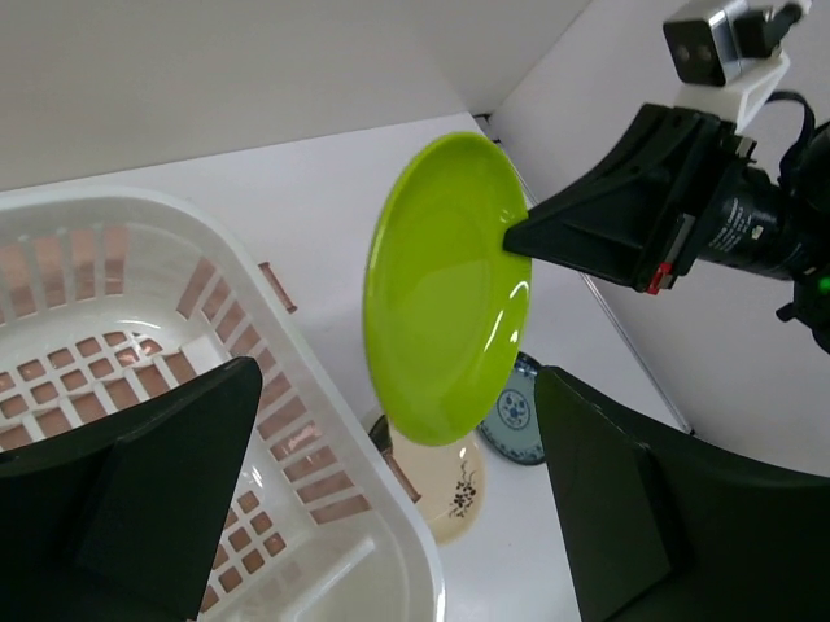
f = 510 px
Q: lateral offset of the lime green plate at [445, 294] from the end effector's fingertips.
right: 0.021 metres
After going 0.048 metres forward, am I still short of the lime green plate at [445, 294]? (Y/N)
Y
